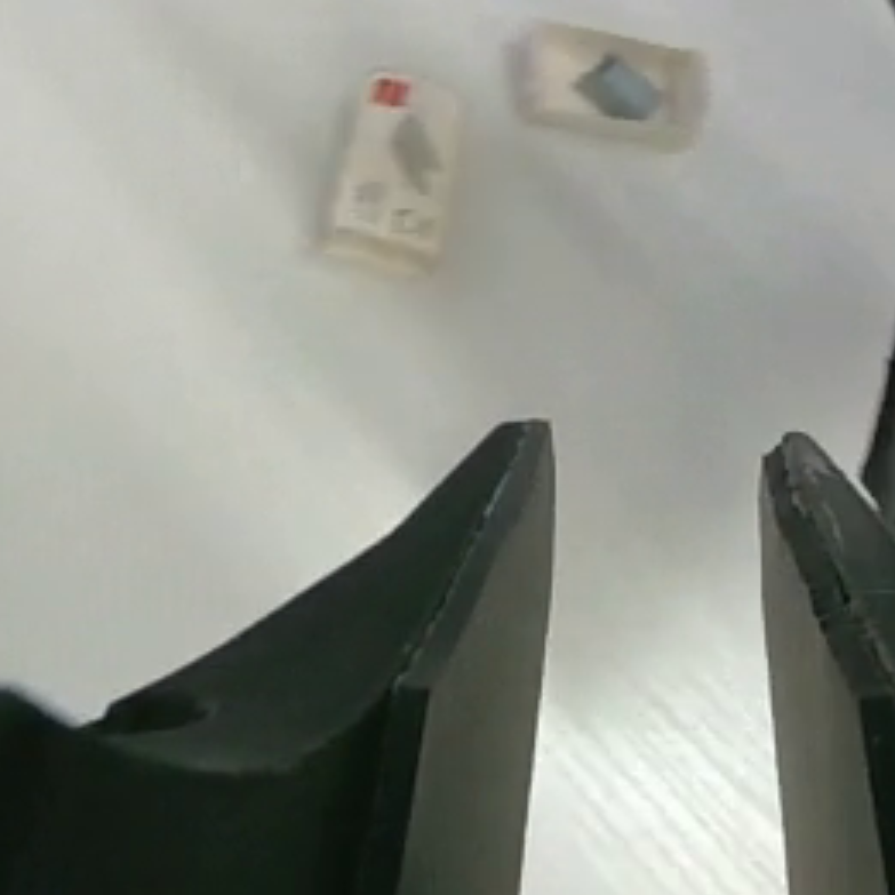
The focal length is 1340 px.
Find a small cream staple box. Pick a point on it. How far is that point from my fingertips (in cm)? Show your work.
Where the fingertips would meet: pixel (650, 466), depth ≈ 14.9 cm
Small cream staple box: pixel (392, 186), depth ≈ 36.7 cm
Ahead = object depth - fingertip depth = 36.7 - 14.9 = 21.8 cm
Right of the fingertips ≈ -6.9 cm
Down from the fingertips ≈ -4.8 cm
Distance = √(ahead² + right² + down²) = √(21.8² + (-6.9)² + (-4.8)²) = 23.4 cm
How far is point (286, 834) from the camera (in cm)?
4.9
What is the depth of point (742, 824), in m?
0.35
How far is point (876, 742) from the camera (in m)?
0.07
